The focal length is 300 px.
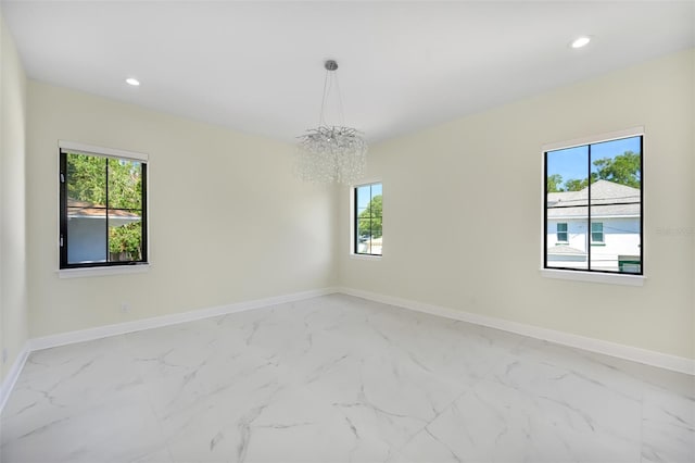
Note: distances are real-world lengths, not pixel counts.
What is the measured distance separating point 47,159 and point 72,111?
60 centimetres

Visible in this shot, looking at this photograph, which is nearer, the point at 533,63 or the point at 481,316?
the point at 533,63

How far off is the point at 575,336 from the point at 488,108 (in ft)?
9.33

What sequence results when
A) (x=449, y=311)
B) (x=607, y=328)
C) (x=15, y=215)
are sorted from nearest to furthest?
(x=15, y=215), (x=607, y=328), (x=449, y=311)

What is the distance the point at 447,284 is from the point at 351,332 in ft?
5.36

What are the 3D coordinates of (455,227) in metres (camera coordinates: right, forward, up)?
(1.54, 4.27, 0.05)

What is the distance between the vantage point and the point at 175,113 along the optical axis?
4004mm

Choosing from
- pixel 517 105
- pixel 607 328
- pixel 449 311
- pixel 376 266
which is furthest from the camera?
pixel 376 266

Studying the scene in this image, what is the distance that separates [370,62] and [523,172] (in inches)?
88.6

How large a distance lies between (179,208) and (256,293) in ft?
5.77

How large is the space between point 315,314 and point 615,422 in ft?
11.0

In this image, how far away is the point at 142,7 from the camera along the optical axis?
2127 mm

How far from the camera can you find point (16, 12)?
218 cm

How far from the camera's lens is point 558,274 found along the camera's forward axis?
10.9ft

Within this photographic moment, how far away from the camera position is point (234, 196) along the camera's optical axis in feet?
15.2

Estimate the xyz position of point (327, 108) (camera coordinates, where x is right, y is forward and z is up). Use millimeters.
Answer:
(-254, 3801, 1561)

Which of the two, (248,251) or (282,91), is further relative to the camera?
(248,251)

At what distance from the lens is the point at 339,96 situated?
346 centimetres

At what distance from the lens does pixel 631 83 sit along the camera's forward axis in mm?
2887

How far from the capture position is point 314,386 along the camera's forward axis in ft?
7.88

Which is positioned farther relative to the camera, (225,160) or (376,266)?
(376,266)

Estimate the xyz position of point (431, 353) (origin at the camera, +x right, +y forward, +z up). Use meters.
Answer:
(0.85, 3.02, -1.23)

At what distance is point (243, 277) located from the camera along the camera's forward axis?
15.6 feet
